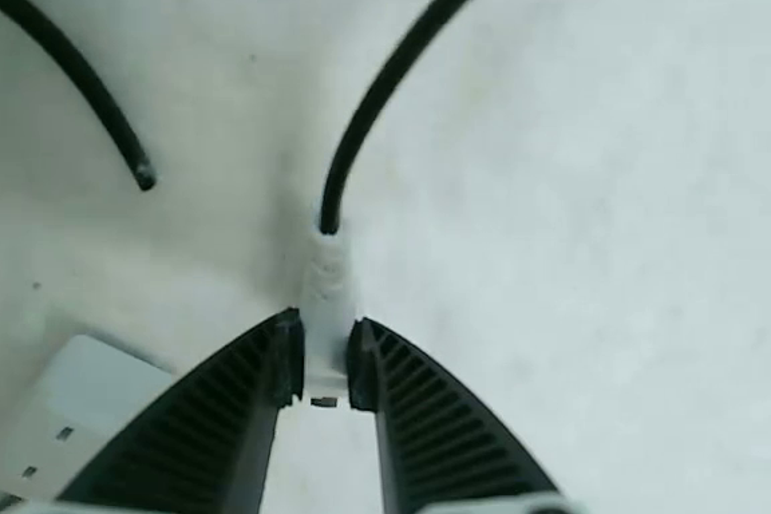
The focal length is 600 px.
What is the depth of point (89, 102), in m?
0.097
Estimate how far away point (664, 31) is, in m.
0.091
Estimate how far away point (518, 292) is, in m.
0.127
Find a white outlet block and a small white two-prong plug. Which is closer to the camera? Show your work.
White outlet block: at (82, 407), depth ≈ 14.0 cm
Small white two-prong plug: at (327, 289), depth ≈ 12.0 cm
Comparison: 12.0 < 14.0
Closer: small white two-prong plug
